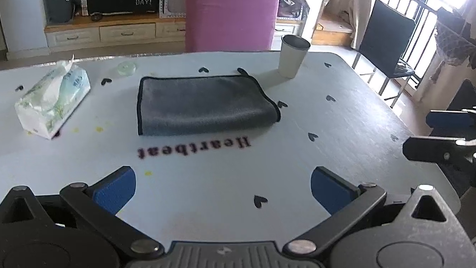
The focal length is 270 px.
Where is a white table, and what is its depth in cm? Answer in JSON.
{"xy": [188, 167], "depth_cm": 46.4}
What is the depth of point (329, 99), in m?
0.683
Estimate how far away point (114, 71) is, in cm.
65.0
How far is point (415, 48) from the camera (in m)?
2.223
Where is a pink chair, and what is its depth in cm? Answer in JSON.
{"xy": [232, 9], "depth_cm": 196.9}
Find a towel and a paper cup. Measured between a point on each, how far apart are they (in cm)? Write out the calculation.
Towel: pixel (204, 104), depth ≈ 58.2 cm
Paper cup: pixel (291, 57), depth ≈ 68.7 cm
Difference in the image plane ≈ 25.7 cm
Depth difference = 68.7 − 58.2 = 10.5 cm
Total distance = √(difference in the image plane² + depth difference²) = √(25.7² + 10.5²) = 27.8 cm
